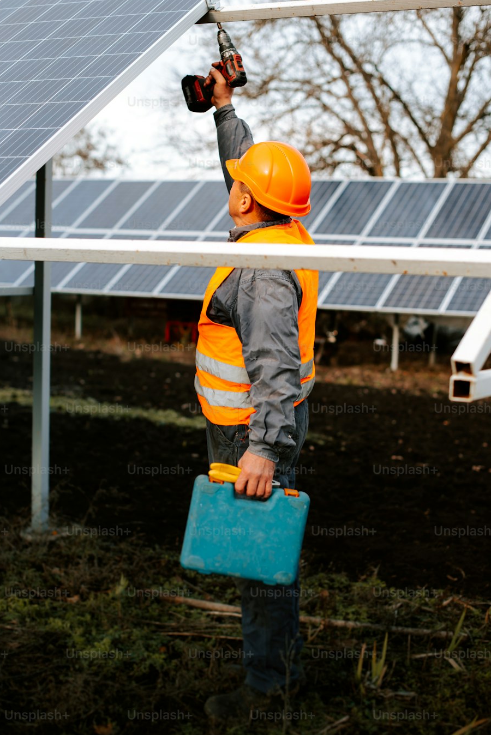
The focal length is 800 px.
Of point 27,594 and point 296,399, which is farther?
point 27,594

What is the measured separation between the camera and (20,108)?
328 cm

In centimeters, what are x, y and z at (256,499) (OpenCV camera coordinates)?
(4, 46, 278)

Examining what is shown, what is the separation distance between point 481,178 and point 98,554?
12.7 meters

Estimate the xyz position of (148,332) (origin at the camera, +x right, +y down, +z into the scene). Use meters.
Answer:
(-1.86, -0.68, 15.36)

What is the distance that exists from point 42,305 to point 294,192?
2420mm

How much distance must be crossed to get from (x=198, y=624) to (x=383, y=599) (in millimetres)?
1028

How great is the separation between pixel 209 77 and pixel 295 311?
58.7 inches

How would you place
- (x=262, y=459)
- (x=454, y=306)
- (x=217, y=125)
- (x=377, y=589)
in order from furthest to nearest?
(x=454, y=306) → (x=377, y=589) → (x=217, y=125) → (x=262, y=459)

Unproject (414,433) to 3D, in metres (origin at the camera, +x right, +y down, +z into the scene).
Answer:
(1.75, 0.69, 8.24)

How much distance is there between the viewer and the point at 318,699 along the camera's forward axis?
131 inches

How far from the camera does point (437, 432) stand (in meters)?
8.32

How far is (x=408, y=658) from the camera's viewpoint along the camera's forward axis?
3.63m

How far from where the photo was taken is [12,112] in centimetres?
326

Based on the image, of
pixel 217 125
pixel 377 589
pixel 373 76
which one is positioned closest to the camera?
pixel 217 125

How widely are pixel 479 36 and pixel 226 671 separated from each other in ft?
46.2

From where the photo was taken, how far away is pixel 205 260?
2.13 m

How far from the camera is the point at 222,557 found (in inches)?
110

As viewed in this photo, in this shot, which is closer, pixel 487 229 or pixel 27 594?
pixel 27 594

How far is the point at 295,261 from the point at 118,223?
13025 mm

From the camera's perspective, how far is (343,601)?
429 cm

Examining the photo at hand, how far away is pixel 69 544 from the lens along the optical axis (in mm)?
4882

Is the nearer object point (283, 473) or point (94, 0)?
point (283, 473)
